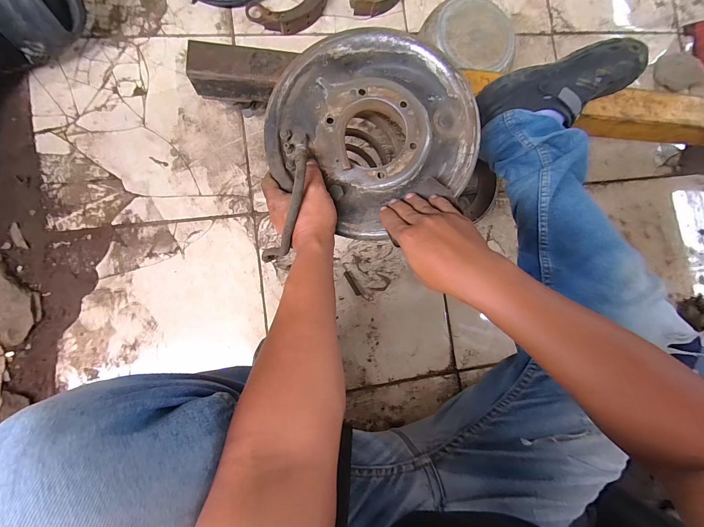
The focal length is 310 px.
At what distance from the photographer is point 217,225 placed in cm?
64.8

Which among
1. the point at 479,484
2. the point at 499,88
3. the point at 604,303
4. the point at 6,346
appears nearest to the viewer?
the point at 479,484

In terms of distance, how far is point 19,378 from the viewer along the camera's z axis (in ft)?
1.889

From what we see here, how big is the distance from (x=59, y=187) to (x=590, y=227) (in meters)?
0.934

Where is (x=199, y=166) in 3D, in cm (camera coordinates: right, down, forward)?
(-32.1, -20.3, 64.6)

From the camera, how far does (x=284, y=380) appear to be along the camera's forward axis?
0.775 feet

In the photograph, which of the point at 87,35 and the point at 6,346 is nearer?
the point at 6,346

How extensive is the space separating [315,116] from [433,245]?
23.7 cm

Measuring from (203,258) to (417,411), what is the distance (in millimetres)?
568

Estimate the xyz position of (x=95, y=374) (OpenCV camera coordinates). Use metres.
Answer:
(-0.498, 0.215, 0.597)

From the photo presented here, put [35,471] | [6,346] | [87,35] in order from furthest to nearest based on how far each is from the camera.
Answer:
[87,35], [6,346], [35,471]

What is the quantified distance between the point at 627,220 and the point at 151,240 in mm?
1149

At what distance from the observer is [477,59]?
617 millimetres

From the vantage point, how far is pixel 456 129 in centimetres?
40.8

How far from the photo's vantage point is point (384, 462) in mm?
337

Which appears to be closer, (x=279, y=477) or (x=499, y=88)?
(x=279, y=477)

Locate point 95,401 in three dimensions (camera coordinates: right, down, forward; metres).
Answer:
(-0.161, 0.087, 0.193)

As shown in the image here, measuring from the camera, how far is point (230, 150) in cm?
65.7

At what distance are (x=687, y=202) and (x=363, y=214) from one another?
99.7 centimetres

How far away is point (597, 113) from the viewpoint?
0.613m

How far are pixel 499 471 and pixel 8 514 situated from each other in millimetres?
384

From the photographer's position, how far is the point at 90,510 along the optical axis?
0.151m

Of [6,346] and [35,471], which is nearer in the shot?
[35,471]
